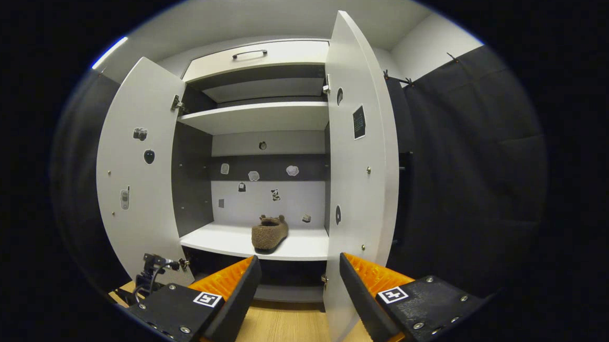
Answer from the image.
the point at [169, 125] camera distance: 38.3cm
closer to camera (the point at [212, 185] vs the point at [181, 105]): the point at [181, 105]
the point at [308, 127] vs the point at [376, 125] nearer camera: the point at [376, 125]
the point at [184, 233] distance from viewpoint: 46.7cm
depth at the point at [328, 161]: 62.6cm
